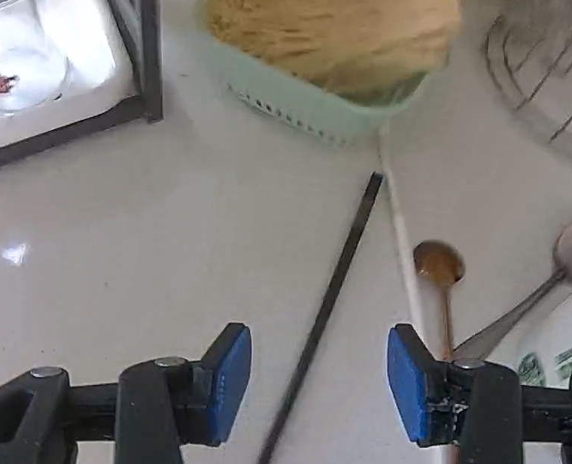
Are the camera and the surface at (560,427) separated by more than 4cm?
yes
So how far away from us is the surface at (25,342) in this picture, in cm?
~25.9cm
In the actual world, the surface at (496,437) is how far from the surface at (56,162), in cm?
~29.6cm
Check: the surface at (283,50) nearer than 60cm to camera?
yes
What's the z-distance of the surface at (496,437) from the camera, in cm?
~7.3cm
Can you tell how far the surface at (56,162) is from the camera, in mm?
~309mm
